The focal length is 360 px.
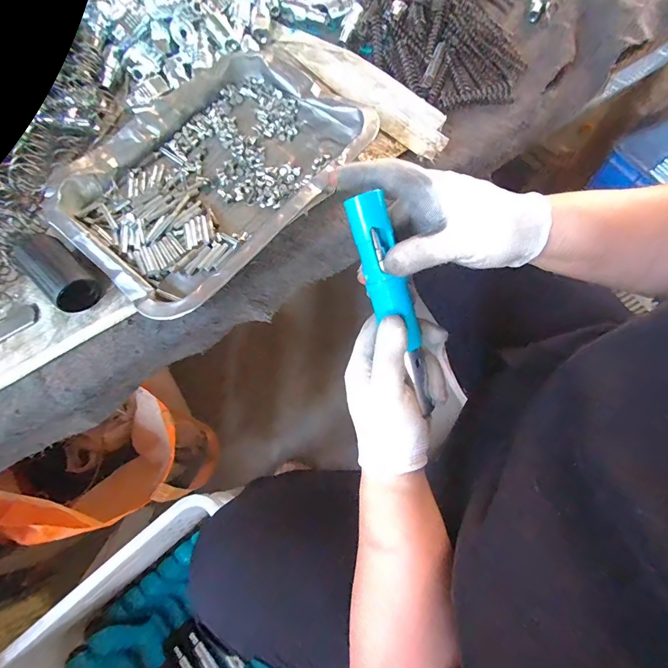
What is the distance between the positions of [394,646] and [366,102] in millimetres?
456

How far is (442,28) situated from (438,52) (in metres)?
0.034

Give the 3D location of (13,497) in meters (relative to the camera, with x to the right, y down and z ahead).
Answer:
(-0.409, 0.209, 0.454)

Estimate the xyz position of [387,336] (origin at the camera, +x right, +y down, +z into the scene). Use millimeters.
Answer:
(38, 2, 257)

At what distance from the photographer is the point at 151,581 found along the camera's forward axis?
650 mm

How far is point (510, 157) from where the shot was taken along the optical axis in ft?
1.169

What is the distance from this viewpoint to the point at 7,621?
61.8 cm

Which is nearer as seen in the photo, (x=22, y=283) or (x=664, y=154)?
(x=22, y=283)

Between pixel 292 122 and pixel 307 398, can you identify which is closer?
pixel 292 122

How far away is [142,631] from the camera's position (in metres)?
0.628

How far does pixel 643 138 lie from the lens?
0.688 m

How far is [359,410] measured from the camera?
28.2cm

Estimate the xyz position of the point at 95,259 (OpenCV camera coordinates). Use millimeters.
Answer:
(-187, -58, 279)

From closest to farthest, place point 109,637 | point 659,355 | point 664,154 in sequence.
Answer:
point 659,355, point 109,637, point 664,154

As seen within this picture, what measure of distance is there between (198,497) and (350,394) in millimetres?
350

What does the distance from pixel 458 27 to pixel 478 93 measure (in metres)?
0.092

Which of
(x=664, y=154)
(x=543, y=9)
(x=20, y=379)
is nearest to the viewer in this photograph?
(x=20, y=379)

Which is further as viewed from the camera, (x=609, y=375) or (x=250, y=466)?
(x=250, y=466)

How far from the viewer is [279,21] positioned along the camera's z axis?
0.406 meters

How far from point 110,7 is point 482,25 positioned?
0.391 metres

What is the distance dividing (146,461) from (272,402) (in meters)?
0.338

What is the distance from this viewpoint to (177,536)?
633 millimetres

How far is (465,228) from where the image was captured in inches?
9.64
